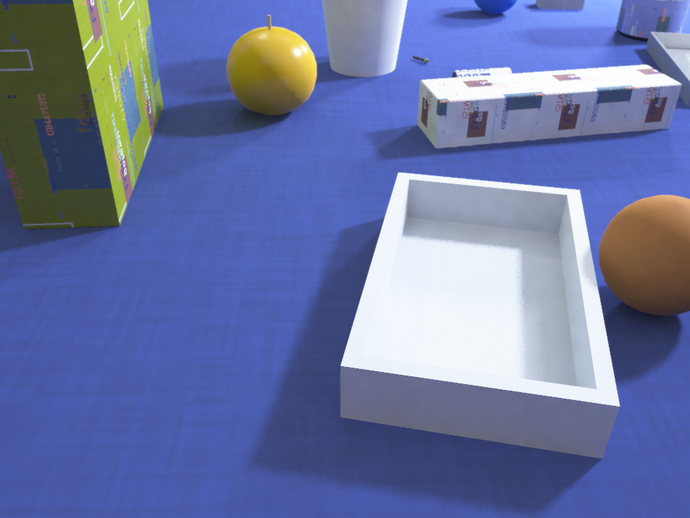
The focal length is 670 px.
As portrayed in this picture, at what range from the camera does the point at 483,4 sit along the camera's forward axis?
777mm

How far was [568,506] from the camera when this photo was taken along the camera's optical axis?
0.777 feet

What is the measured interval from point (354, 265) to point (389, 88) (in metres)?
0.27

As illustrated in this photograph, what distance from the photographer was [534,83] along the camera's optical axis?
0.49m

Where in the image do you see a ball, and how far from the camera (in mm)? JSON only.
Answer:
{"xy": [650, 255], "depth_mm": 295}

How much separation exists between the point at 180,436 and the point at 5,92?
0.669 feet

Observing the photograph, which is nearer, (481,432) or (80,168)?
(481,432)

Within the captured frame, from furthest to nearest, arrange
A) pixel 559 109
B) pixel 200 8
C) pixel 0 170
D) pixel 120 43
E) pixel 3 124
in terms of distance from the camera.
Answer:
pixel 200 8, pixel 559 109, pixel 0 170, pixel 120 43, pixel 3 124

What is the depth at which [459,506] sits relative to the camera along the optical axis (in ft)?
0.78

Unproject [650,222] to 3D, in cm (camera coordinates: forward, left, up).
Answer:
(29.9, -13.6, 1.6)

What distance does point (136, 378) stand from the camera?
0.29 metres

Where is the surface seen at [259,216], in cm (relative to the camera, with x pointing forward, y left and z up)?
(40.1, 5.1, 2.5)

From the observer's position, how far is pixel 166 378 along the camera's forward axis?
0.29 metres

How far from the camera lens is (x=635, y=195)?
427mm

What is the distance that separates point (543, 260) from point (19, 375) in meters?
0.26

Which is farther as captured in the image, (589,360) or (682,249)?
(682,249)

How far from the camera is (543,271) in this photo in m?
0.35

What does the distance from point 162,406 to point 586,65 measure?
535 mm
